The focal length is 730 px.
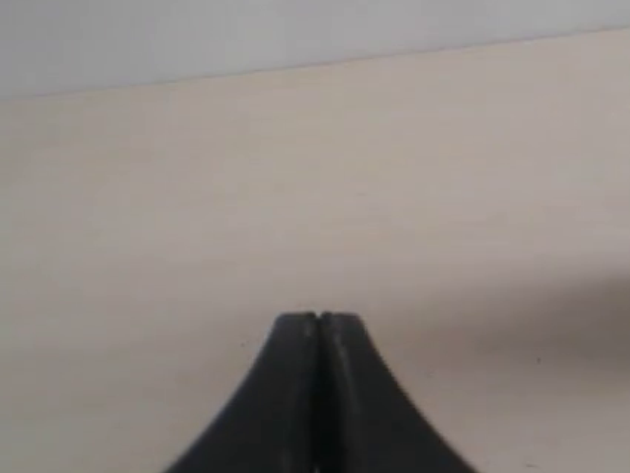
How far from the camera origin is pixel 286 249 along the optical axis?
0.452 m

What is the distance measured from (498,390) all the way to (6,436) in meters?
0.232

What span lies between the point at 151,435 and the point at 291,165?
240 millimetres

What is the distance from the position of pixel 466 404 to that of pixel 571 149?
24.7cm

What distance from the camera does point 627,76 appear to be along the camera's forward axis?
0.602 metres

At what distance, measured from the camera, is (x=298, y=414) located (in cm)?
8.8

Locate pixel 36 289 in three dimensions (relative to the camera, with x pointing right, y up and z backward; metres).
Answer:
(-0.166, -0.031, -0.444)

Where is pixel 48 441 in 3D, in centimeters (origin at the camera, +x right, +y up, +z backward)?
(-12.4, -9.4, -35.3)

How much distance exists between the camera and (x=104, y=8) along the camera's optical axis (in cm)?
61.9

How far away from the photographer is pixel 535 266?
0.417 metres

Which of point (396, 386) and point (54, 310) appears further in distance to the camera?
point (54, 310)

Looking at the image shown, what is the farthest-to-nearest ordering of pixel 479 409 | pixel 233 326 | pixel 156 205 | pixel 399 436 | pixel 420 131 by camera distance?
pixel 420 131 → pixel 156 205 → pixel 233 326 → pixel 479 409 → pixel 399 436

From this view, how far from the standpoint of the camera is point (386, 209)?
0.477 m

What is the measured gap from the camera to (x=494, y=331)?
0.380 metres

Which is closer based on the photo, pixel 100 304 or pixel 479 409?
pixel 479 409

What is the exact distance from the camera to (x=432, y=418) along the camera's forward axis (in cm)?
34.1

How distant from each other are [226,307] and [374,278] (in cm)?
8.6

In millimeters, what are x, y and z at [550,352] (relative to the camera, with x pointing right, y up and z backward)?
(116, -56, -366)

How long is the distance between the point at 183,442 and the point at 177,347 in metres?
0.062

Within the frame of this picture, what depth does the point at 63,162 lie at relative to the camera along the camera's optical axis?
0.567 metres

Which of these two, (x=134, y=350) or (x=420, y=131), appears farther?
(x=420, y=131)

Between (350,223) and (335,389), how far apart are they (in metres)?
0.376

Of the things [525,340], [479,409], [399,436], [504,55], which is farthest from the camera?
[504,55]
